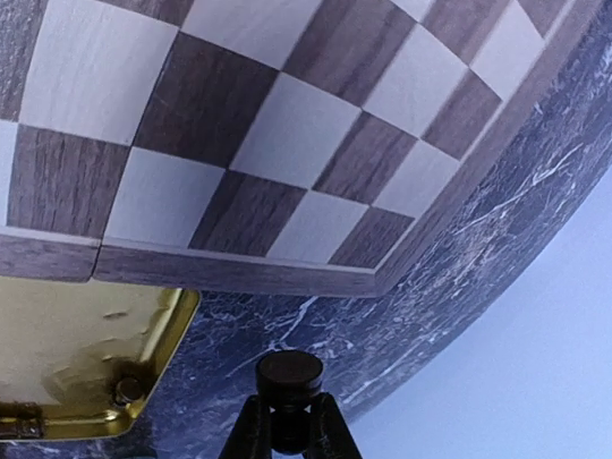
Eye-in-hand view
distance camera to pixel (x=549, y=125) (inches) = 9.3
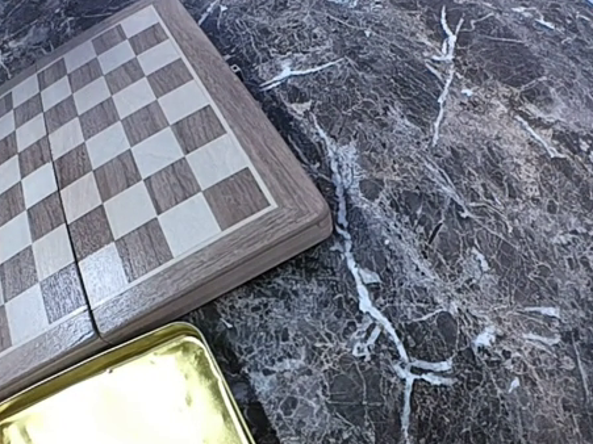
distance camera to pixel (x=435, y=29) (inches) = 13.9
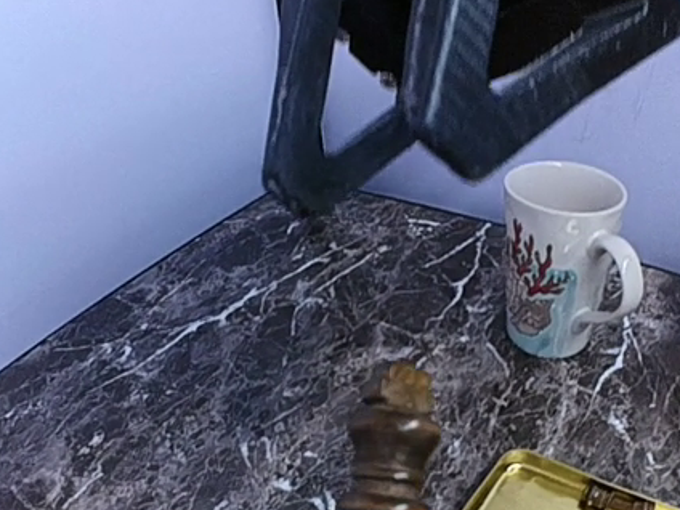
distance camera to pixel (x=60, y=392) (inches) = 17.7
